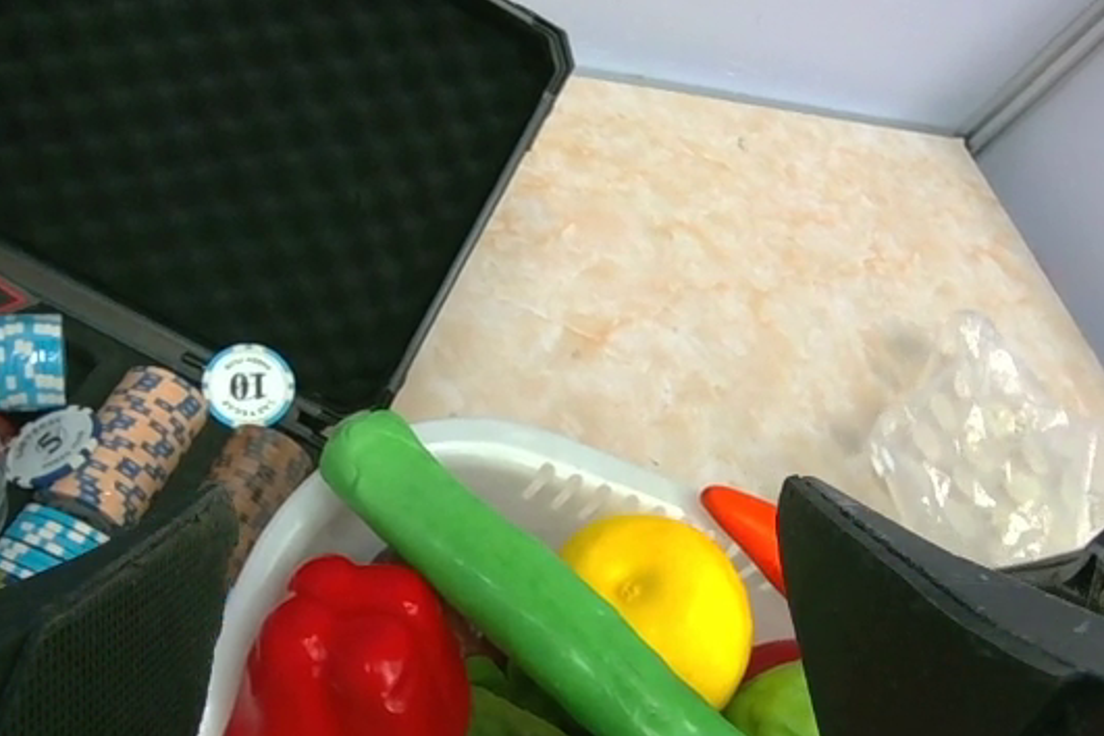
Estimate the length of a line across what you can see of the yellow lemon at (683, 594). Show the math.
Real size ≈ 6.4 cm
Edges: (608, 519), (747, 659)
Apparent size = √((747 − 608)² + (659 − 519)²) = 197 px
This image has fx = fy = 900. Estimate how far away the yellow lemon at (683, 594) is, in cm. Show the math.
Depth = focal length × real size ÷ apparent size = 900 × 6.4 ÷ 197 = 29.2 cm
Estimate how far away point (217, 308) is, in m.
0.416
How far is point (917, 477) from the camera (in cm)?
63.4
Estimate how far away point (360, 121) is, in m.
0.418
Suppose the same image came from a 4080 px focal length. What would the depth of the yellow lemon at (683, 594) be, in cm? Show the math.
Depth = focal length × real size ÷ apparent size = 4080 × 6.4 ÷ 197 = 132.5 cm
